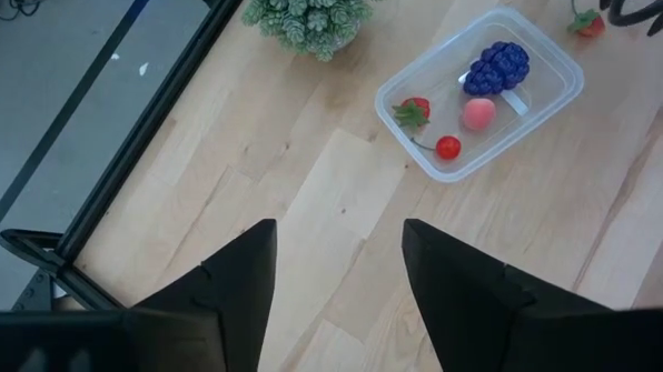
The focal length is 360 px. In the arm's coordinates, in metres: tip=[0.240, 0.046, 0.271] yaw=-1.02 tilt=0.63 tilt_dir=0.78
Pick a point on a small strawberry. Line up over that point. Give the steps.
Small strawberry: at (412, 112)
Going straight down, the gripper lands at: (364, 261)
Offset right in the picture ≈ 0.056 m
Offset up in the picture ≈ 0.150 m
Picture right, in the arm's axes = (cos(yaw), sin(yaw)) = (cos(-1.02), sin(-1.02)) = (0.523, -0.852)
Picture up, in the arm's axes = (-sin(yaw), cos(yaw)) = (0.852, 0.523)
Move = offset right × picture right + offset up × picture up = 0.056 × (0.523, -0.852) + 0.150 × (0.852, 0.523) = (0.157, 0.031) m
Target = tip + move = (0.240, 0.046) + (0.157, 0.031) = (0.397, 0.077) m
Distance to move = √(0.157² + 0.031²) = 0.160 m
Already lined up (within 0.02 m)? 0.160 ≥ 0.02, so no
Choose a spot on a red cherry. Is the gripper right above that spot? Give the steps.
Red cherry: at (447, 148)
Going straight down, the gripper lands at: (364, 261)
Offset right in the picture ≈ 0.090 m
Offset up in the picture ≈ 0.112 m
Picture right, in the arm's axes = (cos(yaw), sin(yaw)) = (cos(-1.02), sin(-1.02)) = (0.523, -0.852)
Picture up, in the arm's axes = (-sin(yaw), cos(yaw)) = (0.852, 0.523)
Move = offset right × picture right + offset up × picture up = 0.090 × (0.523, -0.852) + 0.112 × (0.852, 0.523) = (0.142, -0.018) m
Target = tip + move = (0.240, 0.046) + (0.142, -0.018) = (0.382, 0.028) m
Distance to move = √(0.142² + (-0.018)²) = 0.143 m
Lined up (within 0.02 m)? 0.143 ≥ 0.02, so no
